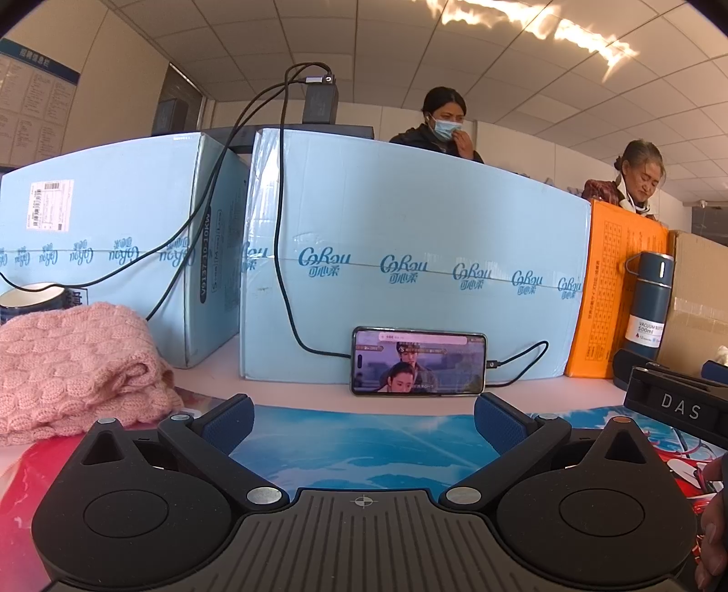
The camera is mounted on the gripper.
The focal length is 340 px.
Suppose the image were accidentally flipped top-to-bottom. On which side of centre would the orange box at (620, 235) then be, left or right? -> Right
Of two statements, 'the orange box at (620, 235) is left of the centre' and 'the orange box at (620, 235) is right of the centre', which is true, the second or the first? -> The second
